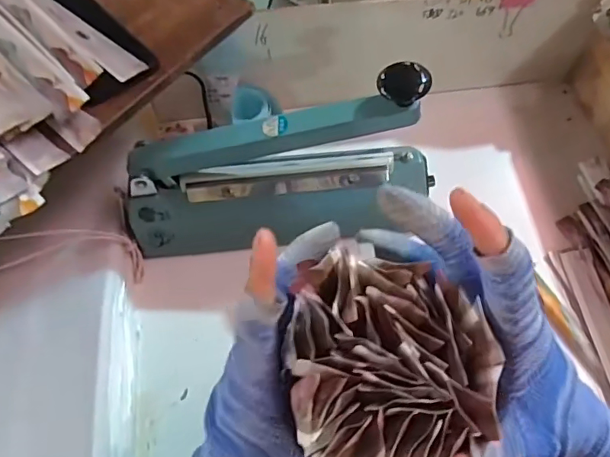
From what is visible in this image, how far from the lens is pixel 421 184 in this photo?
19.87 inches

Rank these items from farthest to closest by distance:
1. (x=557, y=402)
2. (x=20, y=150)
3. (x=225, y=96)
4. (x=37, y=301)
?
(x=225, y=96) > (x=37, y=301) > (x=20, y=150) > (x=557, y=402)

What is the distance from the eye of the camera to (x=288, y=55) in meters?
0.601

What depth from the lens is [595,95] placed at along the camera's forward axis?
626 millimetres

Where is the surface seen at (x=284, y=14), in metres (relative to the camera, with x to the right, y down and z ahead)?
(-0.023, -0.241, 0.561)

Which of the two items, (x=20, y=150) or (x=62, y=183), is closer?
(x=20, y=150)

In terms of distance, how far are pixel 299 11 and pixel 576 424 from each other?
0.499m

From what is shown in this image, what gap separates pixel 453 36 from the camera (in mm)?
593

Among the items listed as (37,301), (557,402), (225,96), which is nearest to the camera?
(557,402)

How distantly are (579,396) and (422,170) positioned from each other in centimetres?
30.8

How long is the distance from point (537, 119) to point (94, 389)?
2.010ft

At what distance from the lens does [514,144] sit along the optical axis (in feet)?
2.078

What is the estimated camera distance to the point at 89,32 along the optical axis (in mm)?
476

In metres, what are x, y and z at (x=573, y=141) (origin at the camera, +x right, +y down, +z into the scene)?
(0.352, -0.115, 0.628)

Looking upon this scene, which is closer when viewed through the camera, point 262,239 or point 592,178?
point 262,239

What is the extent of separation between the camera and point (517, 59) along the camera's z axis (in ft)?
2.068

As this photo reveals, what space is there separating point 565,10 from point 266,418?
0.610 metres

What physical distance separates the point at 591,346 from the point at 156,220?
447 mm

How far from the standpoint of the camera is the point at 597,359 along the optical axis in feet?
1.542

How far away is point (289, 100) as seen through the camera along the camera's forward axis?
0.643m

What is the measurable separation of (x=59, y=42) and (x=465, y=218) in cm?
41.7

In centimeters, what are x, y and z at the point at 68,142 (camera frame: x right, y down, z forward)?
(-19.6, -7.1, 43.0)

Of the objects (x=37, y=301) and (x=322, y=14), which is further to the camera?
(x=322, y=14)
